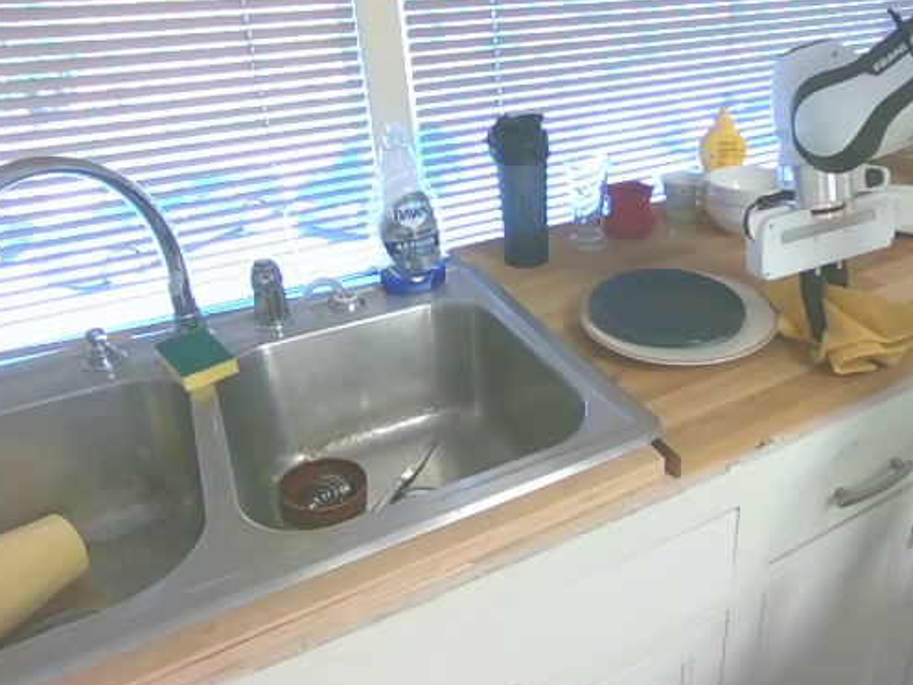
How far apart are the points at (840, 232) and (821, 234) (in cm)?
2.7
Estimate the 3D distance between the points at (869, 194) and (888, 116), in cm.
21.0
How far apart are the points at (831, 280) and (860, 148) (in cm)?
23.9
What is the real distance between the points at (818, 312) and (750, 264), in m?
0.115
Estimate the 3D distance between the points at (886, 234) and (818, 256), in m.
0.103
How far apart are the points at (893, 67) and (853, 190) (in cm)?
20.9
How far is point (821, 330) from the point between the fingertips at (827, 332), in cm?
1.5
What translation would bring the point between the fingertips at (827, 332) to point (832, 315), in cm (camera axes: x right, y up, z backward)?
0.3, 2.1, 1.0
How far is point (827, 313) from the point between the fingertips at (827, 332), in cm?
3.2
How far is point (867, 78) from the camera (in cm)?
67.3
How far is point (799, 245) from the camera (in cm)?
85.7
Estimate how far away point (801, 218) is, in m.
0.851
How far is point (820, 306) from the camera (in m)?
0.892
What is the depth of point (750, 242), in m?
0.857
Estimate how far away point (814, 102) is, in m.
0.707
